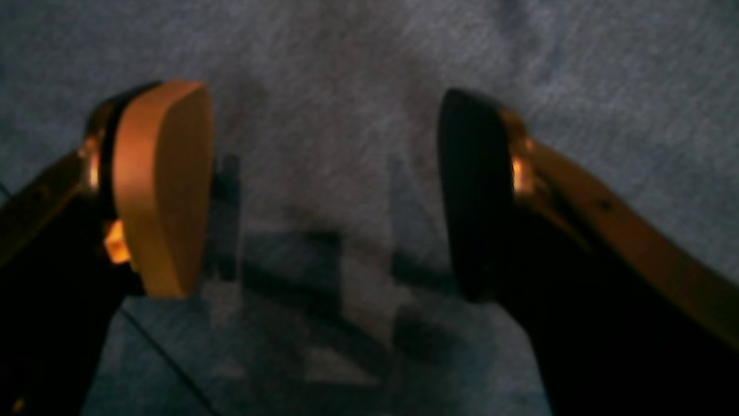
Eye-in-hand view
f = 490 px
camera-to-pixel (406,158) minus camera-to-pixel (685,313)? roughly 11.9 cm
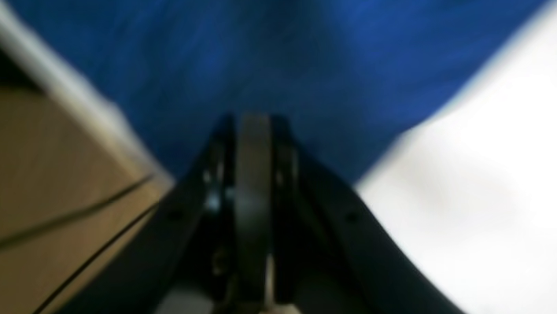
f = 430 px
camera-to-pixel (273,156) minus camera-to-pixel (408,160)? roughly -7.0 cm
